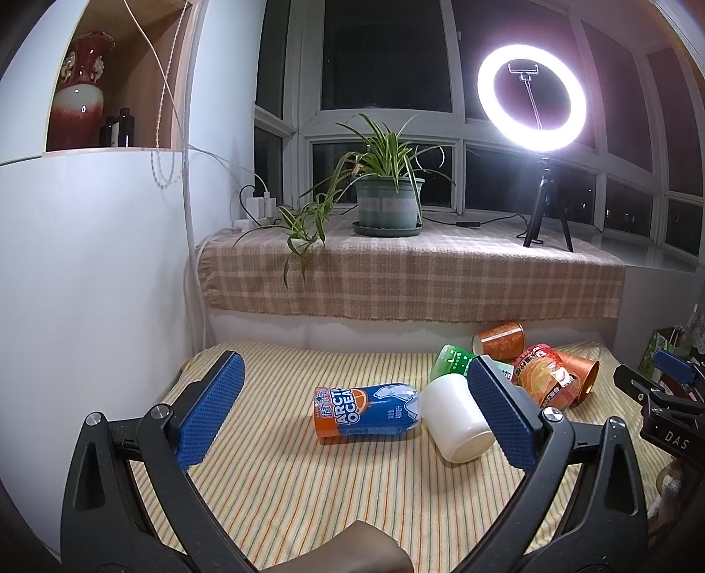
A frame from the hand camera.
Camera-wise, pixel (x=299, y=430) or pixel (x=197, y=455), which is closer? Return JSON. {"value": "pixel (x=197, y=455)"}
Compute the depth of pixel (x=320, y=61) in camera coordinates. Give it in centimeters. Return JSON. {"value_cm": 92.7}
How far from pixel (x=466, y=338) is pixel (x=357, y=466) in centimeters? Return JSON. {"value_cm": 31.4}
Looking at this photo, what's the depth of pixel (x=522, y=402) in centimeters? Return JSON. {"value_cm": 7.0}
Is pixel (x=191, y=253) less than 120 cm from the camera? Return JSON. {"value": true}
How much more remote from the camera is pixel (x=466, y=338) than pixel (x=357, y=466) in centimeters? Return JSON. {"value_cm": 21.3}
